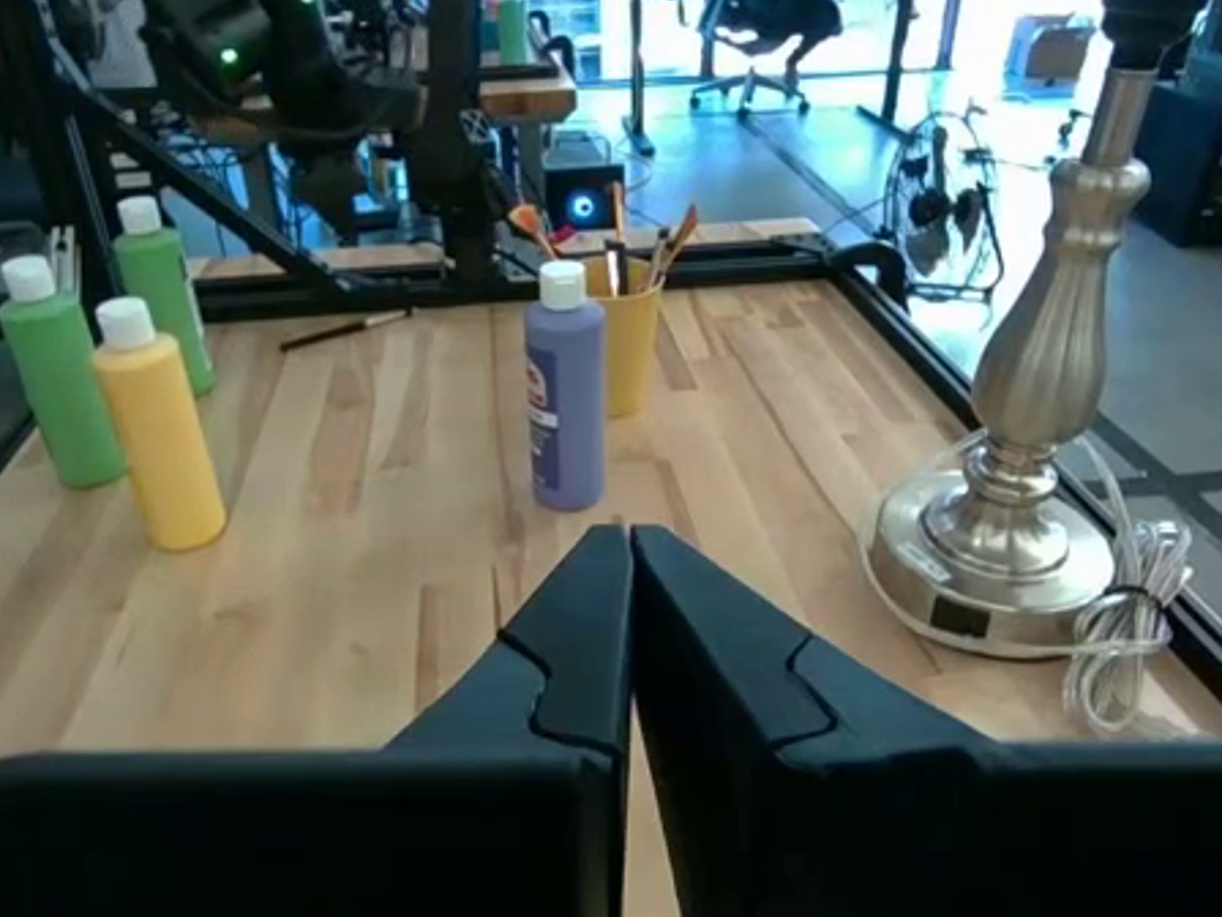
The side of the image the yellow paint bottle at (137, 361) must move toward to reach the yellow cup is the right.
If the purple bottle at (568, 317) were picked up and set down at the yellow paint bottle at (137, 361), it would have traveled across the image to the left.
